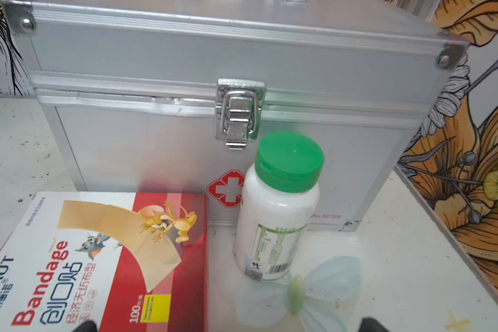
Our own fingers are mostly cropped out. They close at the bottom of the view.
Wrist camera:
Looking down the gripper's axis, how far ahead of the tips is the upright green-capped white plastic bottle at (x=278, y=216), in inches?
Close to 2.8 in.
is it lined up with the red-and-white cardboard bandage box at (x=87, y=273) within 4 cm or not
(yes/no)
no
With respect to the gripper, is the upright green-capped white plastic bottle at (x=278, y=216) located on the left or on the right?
From what I can see, right.
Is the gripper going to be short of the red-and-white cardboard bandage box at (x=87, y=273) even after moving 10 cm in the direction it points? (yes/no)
no
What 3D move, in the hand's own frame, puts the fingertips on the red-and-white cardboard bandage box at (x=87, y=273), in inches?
Move the gripper 3.4 in left, 1.1 in down and 2.2 in forward.
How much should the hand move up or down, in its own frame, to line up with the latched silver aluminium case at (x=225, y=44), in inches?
The up/down move of the end effector in its own frame that lines it up with the latched silver aluminium case at (x=225, y=44) is 3.4 in up.
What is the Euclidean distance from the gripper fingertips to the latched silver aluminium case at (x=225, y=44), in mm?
I'd put it at 132 mm.
